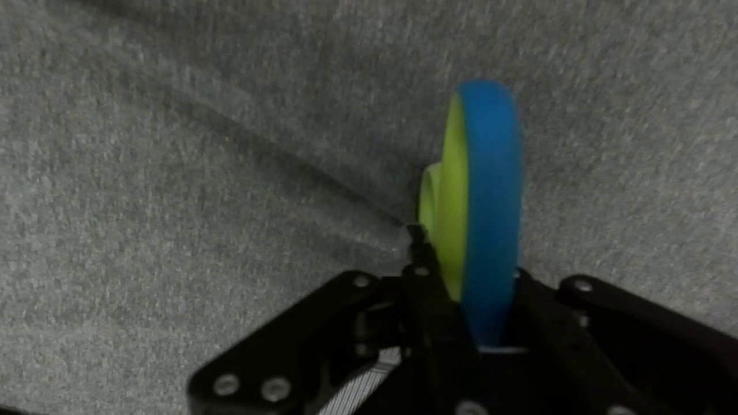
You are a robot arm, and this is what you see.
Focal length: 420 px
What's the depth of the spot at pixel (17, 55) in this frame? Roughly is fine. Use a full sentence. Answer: Seen from the camera, the spot at pixel (17, 55) lies at a depth of 148 mm.
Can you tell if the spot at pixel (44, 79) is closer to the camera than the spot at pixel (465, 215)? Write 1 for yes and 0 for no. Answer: 0
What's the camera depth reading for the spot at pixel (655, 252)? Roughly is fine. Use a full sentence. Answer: The estimated depth of the spot at pixel (655, 252) from the camera is 203 mm.
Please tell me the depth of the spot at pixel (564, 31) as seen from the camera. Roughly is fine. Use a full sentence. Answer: The camera is separated from the spot at pixel (564, 31) by 154 mm.
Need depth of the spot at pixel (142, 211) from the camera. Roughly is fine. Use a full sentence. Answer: The distance between the lens and the spot at pixel (142, 211) is 178 mm.
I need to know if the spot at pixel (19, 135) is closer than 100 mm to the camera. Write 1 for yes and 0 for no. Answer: 0
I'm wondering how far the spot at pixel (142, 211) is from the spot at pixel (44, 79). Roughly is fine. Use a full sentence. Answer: The spot at pixel (44, 79) and the spot at pixel (142, 211) sit about 58 mm from each other.
